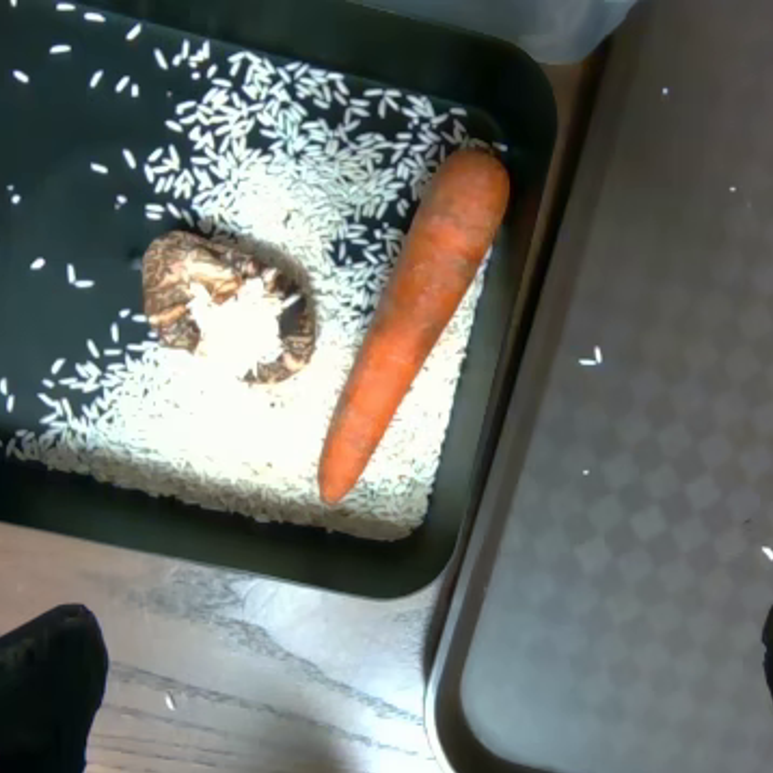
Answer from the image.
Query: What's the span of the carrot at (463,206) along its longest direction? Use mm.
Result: 132
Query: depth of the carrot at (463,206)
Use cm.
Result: 23.1
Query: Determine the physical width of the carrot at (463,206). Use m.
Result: 0.022
